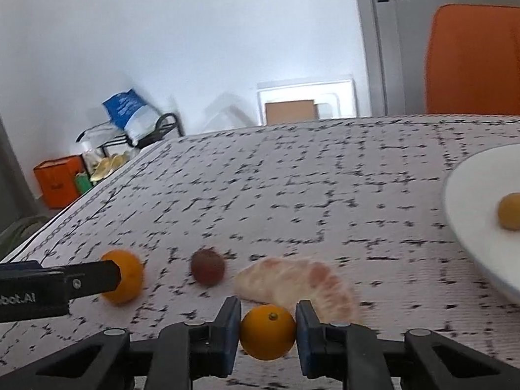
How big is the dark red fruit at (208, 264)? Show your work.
Physical size ≈ 2.6 cm
Edges: (208, 248), (208, 286)
Size in pixels = 286 − 248 = 38 px
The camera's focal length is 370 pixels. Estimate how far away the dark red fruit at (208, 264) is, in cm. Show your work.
Distance from the camera = focal length × physical size / size in pixels = 370 × 2.6 / 38 = 25.3 cm
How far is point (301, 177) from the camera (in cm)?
35.2
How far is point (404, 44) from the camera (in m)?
1.403
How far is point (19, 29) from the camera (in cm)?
180.5
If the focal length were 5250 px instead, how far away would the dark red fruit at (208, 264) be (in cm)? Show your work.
Distance from the camera = focal length × physical size / size in pixels = 5250 × 2.6 / 38 = 359.2 cm
